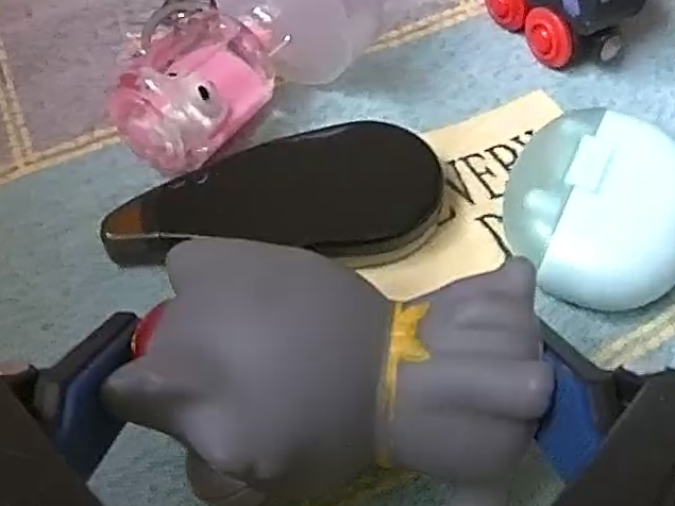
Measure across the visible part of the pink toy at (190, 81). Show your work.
True size ~ 4.4 cm
Edges: (130, 149), (241, 24)
Size in the image = sqrt((241 - 130)**2 + (149 - 24)**2) = 167 px
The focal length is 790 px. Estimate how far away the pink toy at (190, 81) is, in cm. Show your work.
Distance from the camera = focal length * true size / size in the image = 790 * 4.4 / 167 = 20.8 cm
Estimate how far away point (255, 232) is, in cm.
18.5
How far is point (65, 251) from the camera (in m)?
0.195
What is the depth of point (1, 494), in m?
0.069
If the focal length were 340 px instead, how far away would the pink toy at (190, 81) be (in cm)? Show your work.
Distance from the camera = focal length * true size / size in the image = 340 * 4.4 / 167 = 9.0 cm
